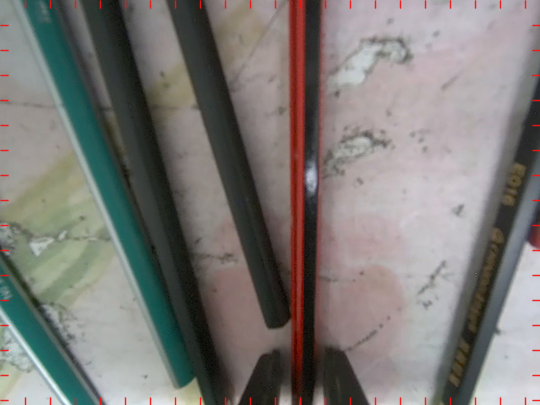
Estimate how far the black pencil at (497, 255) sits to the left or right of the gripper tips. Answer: 45 mm to the right.
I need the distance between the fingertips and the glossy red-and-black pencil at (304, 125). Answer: 67 mm.
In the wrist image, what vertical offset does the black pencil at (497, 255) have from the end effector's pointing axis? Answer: 40 mm up.
